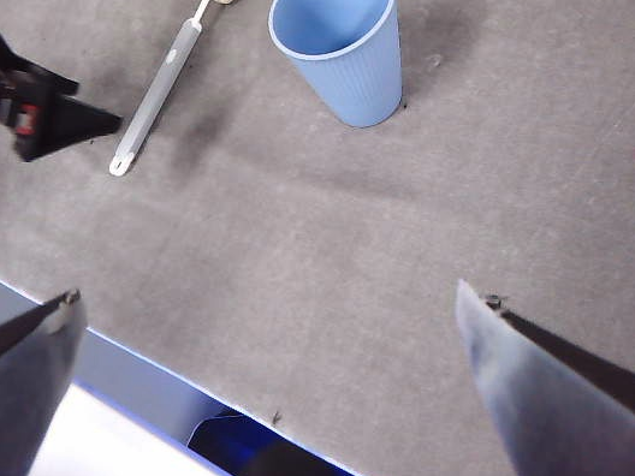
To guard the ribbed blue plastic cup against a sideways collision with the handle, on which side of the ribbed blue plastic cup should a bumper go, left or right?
left
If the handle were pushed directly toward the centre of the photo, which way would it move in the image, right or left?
right
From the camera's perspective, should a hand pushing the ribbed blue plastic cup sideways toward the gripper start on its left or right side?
right
